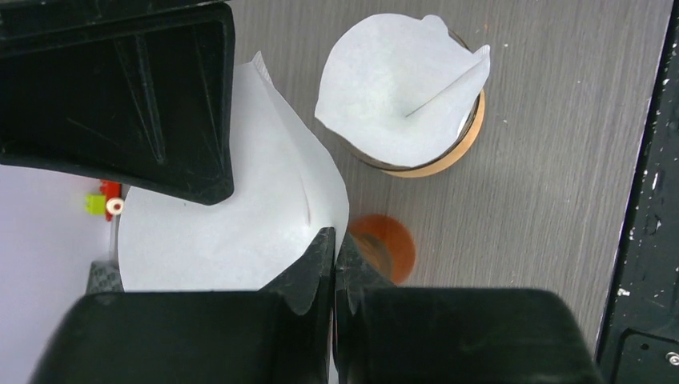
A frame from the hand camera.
From where this photo was taken, how far away is the point at (355, 183)?
It's roughly 424 mm from the lens.

Determine the distance from the point at (480, 74) to the point at (355, 183).
233 mm or so.

How far does the point at (134, 18) lie from the point of view of this shot?
It's 72 mm away.

